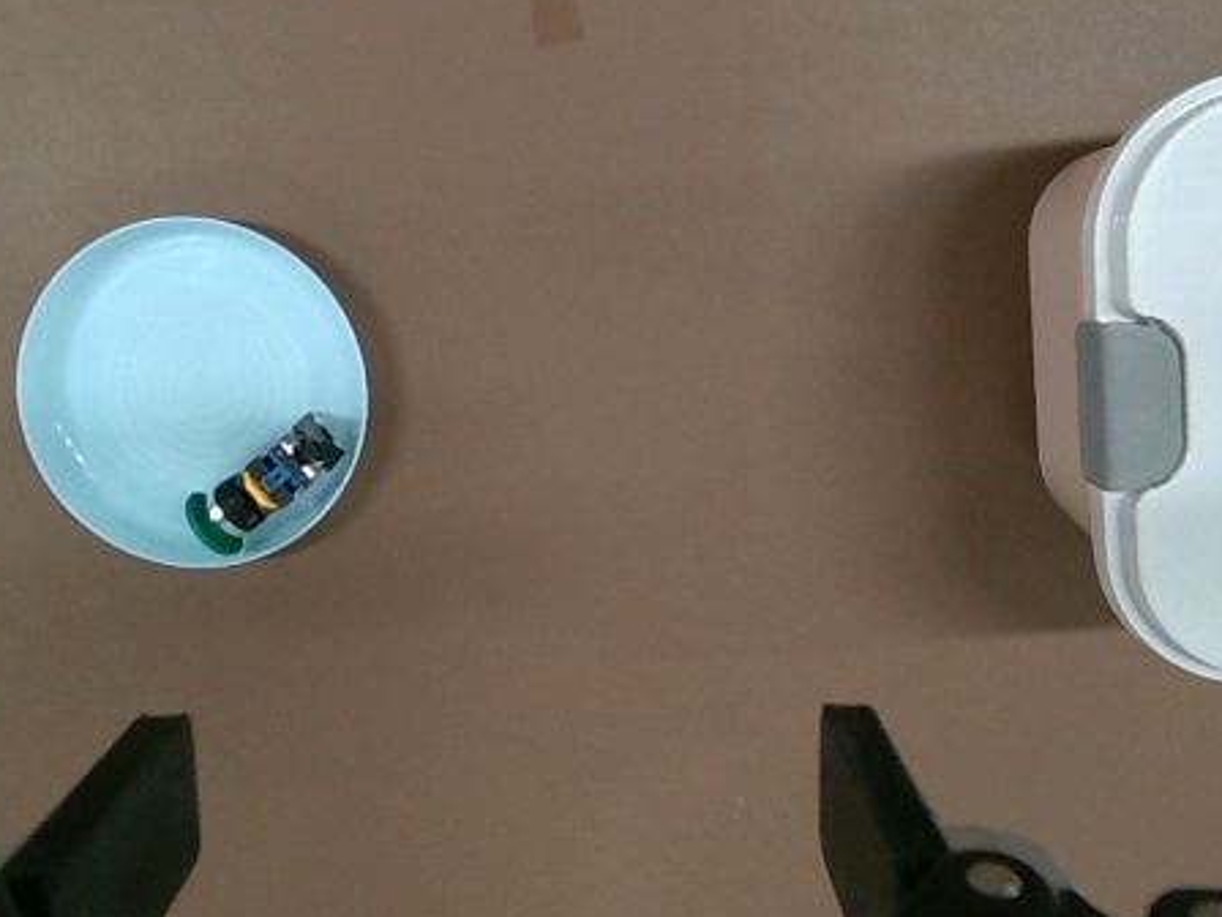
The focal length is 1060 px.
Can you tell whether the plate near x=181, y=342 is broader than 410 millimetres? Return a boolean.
False
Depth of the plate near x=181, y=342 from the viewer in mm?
About 561 millimetres
